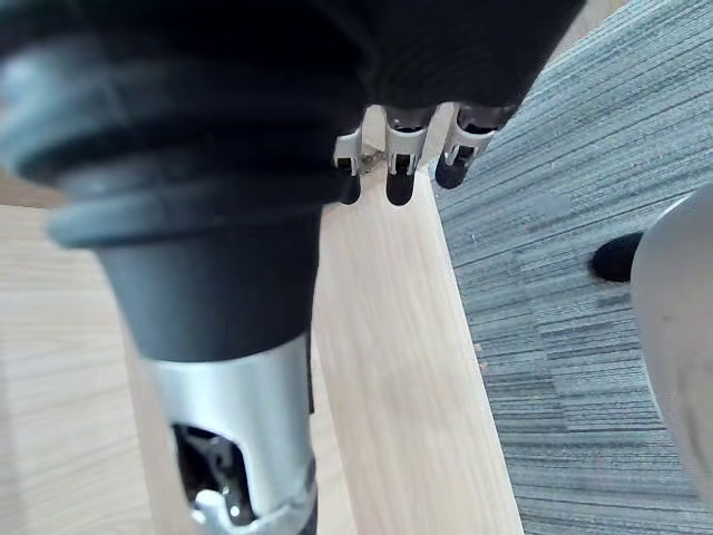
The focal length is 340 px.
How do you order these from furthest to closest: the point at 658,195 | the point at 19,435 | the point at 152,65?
the point at 658,195
the point at 19,435
the point at 152,65

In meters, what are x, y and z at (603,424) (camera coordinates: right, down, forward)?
(0.396, 0.222, 0.513)

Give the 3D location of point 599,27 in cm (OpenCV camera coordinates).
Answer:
(38.7, -38.7, 50.0)

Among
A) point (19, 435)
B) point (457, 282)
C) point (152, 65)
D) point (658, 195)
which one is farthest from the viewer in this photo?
point (457, 282)

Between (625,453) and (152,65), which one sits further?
(625,453)

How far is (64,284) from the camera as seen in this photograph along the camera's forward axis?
45.7 cm

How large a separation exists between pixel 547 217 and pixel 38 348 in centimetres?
76.0

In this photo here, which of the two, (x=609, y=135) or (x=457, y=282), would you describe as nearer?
(x=609, y=135)

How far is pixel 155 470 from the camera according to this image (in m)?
0.459

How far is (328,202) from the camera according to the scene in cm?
6.2

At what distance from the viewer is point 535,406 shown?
1.873 feet

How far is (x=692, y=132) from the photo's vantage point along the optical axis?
0.444 meters

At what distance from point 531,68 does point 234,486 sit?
0.108 meters

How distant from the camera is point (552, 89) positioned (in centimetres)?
54.6

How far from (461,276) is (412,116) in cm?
56.1

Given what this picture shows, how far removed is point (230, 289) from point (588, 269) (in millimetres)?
614

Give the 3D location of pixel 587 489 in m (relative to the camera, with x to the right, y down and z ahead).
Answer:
(0.383, 0.334, 0.526)

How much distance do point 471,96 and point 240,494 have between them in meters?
0.098

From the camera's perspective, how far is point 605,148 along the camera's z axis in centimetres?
50.5

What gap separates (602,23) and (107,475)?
96.1cm

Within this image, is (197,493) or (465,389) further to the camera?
(465,389)

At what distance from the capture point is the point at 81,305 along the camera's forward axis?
46.7cm

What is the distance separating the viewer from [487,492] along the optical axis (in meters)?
0.555
